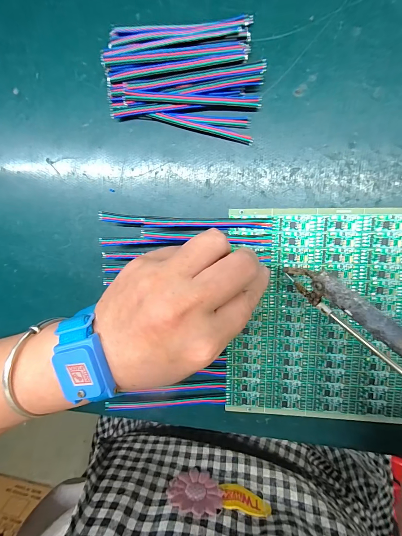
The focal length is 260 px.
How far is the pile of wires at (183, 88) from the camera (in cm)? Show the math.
Endpoints: (101, 64), (266, 64)
Physical size ≈ 11.7 cm
Size in the image = 266 − 101 = 165 px
Distance from the camera = focal length × physical size ÷ size in the image = 260 × 11.7 ÷ 165 = 18.4 cm
